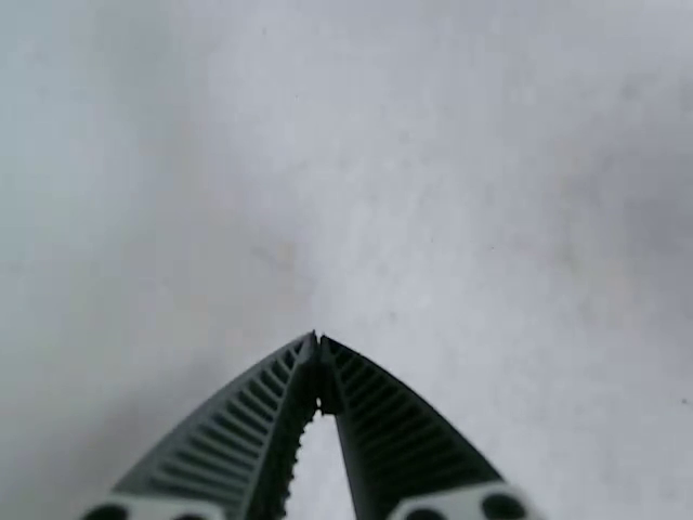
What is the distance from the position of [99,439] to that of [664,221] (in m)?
0.196

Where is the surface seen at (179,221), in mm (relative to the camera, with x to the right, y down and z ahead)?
(-53, -11, 167)

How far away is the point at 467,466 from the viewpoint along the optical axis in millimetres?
89

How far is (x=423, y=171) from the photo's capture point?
16.1cm

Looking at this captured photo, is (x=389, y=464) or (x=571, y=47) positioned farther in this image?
(x=571, y=47)

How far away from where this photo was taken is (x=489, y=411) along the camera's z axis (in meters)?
0.156

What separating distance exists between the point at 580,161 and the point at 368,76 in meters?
0.074

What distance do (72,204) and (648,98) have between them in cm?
19.3

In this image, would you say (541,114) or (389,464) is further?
(541,114)

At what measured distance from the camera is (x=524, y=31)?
0.531 ft

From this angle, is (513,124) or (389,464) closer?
(389,464)

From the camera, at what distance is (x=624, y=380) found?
0.153 m

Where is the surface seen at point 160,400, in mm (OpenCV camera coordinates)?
(-58, 49, 164)

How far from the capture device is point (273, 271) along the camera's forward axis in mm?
163

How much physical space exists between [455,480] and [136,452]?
0.392ft

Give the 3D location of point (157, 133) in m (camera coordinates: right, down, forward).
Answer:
(-0.061, -0.041, 0.169)

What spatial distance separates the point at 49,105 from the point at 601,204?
0.617 ft

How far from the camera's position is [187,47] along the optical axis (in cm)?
17.0

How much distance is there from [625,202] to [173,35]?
0.522ft

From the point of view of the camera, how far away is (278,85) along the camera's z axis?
0.167 metres

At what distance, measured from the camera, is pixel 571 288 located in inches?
6.12
